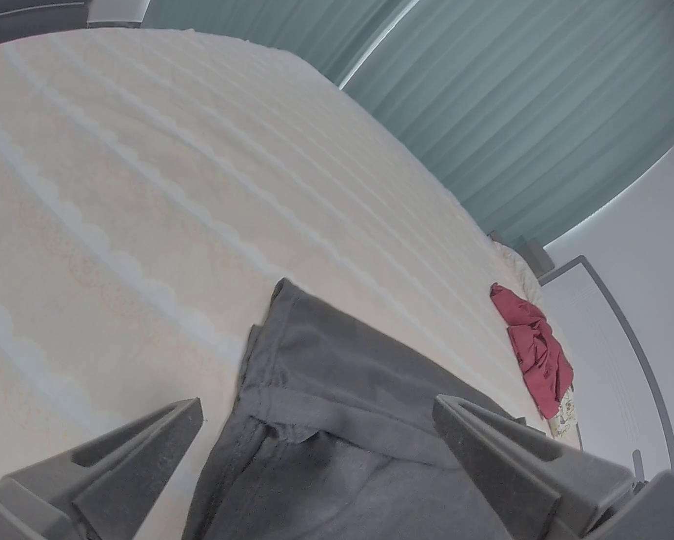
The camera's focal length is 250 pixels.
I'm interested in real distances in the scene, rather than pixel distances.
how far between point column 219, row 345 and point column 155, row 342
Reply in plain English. Just about 3.7cm.
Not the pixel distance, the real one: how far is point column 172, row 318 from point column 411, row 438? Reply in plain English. Best guess: 19.9cm.
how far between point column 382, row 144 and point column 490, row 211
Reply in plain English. Approximately 121.1cm.
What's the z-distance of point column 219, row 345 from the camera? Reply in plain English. Somewhere near 13.8cm.
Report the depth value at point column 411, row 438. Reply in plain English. The depth is 17.9cm.
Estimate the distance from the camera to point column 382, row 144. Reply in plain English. That's 81.0cm.
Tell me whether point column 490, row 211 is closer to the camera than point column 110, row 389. no
